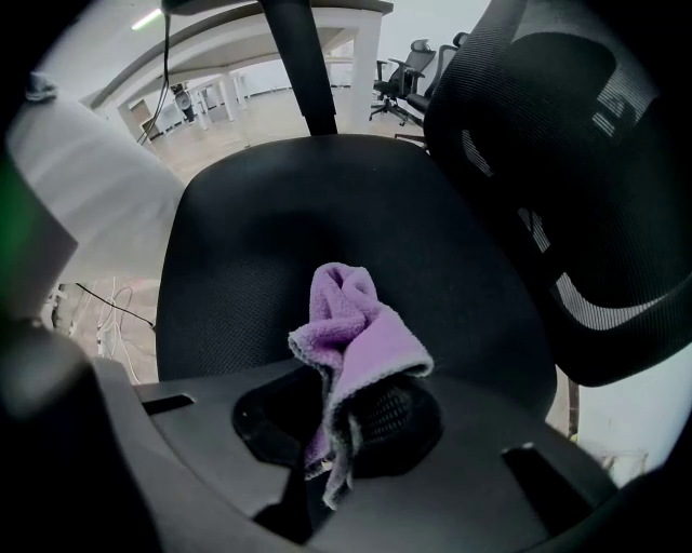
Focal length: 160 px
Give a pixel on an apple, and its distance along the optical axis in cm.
The camera can't see the apple from here.

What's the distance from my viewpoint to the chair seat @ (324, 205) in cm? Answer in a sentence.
Its depth is about 16.4 cm.

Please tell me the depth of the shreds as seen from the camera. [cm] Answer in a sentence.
I'd need a view that shows the shreds, and this one doesn't.

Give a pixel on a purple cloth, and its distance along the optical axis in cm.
(355, 325), 9.6 cm

